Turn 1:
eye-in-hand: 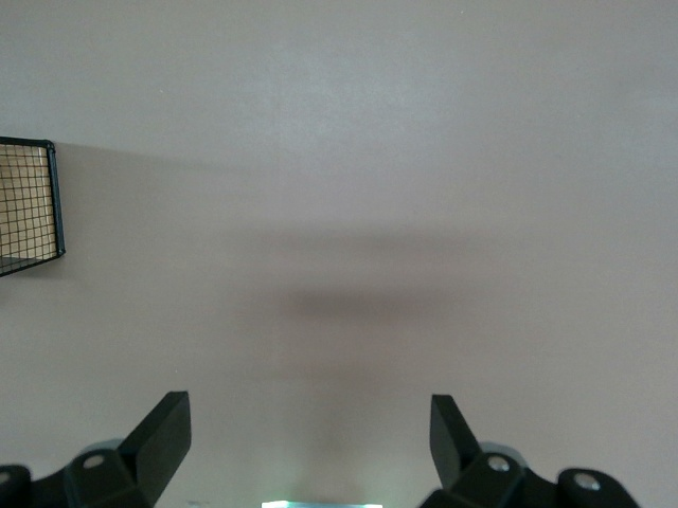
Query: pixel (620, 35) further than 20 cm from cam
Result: Yes.
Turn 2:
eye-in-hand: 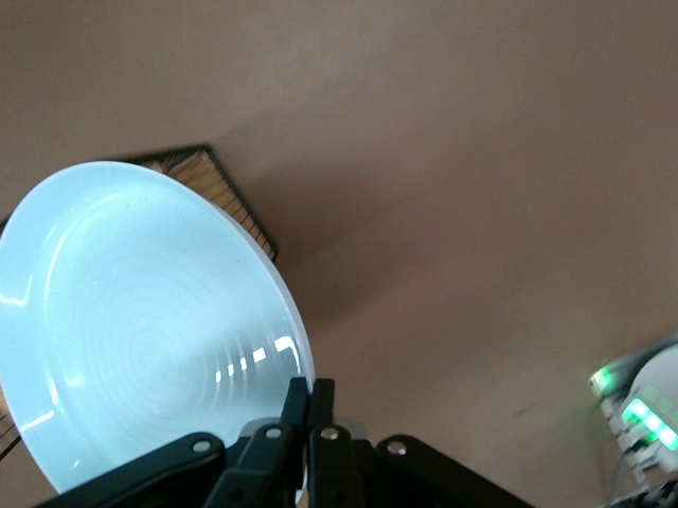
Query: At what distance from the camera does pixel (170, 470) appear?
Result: 10.1 cm.
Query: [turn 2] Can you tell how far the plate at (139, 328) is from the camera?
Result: 19.5 cm.
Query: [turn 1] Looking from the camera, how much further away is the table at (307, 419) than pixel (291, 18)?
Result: 12.4 cm.
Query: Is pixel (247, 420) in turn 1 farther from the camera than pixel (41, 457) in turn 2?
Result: Yes.
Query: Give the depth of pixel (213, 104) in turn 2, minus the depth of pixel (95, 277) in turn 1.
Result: -10.8 cm.
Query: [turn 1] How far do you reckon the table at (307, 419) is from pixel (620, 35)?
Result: 66.3 cm.
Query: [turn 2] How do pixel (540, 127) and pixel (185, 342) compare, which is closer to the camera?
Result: Pixel (185, 342).
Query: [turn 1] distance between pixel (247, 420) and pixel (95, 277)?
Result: 30.5 cm.
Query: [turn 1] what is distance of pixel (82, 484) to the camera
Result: 9.8 cm.
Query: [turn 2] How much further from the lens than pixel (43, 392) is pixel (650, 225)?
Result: 31.7 cm.
